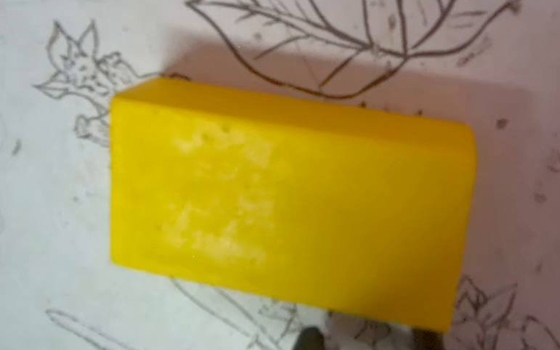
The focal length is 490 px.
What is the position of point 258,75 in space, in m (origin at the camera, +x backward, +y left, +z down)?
(-0.093, 0.003, -0.018)

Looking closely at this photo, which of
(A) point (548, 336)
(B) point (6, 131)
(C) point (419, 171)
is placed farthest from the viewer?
(B) point (6, 131)

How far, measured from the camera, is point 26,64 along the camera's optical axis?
0.107 m

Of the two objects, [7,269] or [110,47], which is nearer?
[110,47]

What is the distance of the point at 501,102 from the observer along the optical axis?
0.081 meters

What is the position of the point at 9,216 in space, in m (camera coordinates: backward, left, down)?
(-0.123, 0.057, 0.007)

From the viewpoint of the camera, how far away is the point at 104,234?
0.117 m

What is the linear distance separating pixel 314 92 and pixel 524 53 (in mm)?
38

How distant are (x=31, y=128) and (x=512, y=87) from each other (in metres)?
0.097

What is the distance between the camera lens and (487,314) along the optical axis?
97 millimetres

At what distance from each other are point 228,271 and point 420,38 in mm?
50

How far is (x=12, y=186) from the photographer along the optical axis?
12.0cm

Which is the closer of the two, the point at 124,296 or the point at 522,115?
the point at 522,115

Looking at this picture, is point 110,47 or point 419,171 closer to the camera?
point 419,171

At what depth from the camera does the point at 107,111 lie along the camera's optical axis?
0.106 meters

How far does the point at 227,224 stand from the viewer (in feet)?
0.285

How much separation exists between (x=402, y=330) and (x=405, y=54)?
0.174 ft

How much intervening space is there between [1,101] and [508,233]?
0.105 meters

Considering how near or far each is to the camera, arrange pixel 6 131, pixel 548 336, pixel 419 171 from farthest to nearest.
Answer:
pixel 6 131, pixel 548 336, pixel 419 171

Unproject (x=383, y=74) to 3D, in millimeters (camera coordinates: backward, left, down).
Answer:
(-85, -19, -17)

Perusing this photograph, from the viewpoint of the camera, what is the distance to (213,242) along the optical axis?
89 mm

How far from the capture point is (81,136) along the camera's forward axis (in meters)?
0.110

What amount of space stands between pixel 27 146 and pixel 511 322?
104 mm
